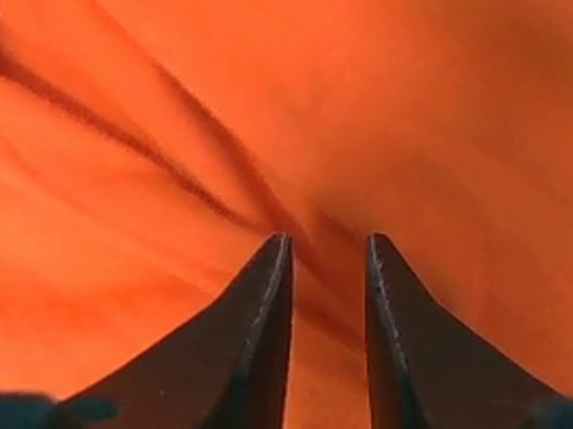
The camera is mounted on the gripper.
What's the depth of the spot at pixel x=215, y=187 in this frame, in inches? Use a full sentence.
Along the camera's viewing axis, the spot at pixel x=215, y=187 is 6.6 in out.
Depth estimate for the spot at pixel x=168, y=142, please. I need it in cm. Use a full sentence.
The range from the camera to the spot at pixel x=168, y=142 is 16.8 cm.
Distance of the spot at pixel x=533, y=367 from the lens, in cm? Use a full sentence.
The z-distance from the camera to the spot at pixel x=533, y=367 is 15.4 cm.
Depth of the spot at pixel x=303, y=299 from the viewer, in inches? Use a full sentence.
Relative to the camera, the spot at pixel x=303, y=299 sits at a depth of 6.5 in.
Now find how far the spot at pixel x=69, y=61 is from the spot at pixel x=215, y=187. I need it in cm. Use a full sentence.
The spot at pixel x=69, y=61 lies at a distance from the spot at pixel x=215, y=187 of about 4.0 cm.
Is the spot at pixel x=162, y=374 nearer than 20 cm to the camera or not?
yes
